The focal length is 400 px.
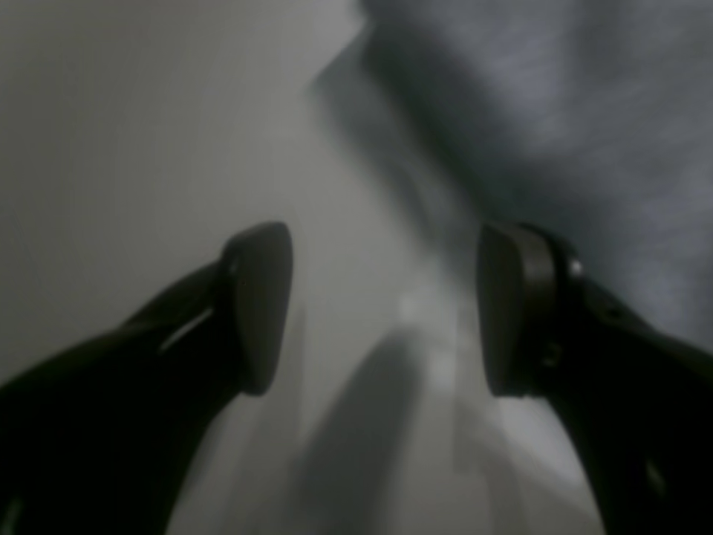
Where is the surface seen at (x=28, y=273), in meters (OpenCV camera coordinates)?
(-0.118, 0.002, 0.157)

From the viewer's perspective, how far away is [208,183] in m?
0.152

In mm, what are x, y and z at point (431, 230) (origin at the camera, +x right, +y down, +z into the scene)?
(27, -13, 145)

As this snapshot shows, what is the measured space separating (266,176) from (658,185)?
144mm

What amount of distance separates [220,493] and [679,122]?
21.6 centimetres

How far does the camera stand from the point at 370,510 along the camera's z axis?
146 millimetres

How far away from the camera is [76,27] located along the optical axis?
6.13 inches

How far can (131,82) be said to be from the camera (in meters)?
0.155

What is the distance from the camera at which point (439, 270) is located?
14.5 cm

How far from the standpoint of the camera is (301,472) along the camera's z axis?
0.149 m

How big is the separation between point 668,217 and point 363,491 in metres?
0.151

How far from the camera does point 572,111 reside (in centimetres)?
14.0

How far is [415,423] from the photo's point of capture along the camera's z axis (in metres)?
0.146

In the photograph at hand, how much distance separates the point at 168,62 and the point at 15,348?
11.7cm

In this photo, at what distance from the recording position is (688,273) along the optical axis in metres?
0.137

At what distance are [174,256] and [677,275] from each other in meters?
0.185

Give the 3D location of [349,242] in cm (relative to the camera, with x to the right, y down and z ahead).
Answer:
(-0.2, -0.9, 14.8)

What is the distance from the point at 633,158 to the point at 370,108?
0.321 ft
